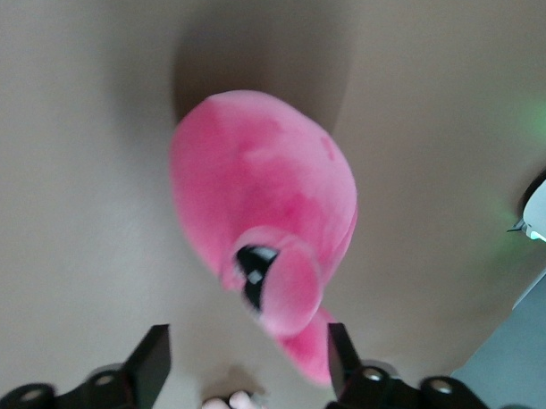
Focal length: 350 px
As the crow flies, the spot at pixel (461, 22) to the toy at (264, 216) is 0.287 m.
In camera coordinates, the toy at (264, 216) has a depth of 0.194 m.
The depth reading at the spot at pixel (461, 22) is 0.326 m.
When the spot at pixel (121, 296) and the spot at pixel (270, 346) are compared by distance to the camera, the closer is the spot at pixel (121, 296).
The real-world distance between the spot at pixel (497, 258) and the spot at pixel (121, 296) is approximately 0.643 m.
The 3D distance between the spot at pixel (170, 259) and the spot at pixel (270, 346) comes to 0.292 m.
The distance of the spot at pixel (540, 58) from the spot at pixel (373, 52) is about 0.208 m.
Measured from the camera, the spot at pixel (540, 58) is 0.379 m away.
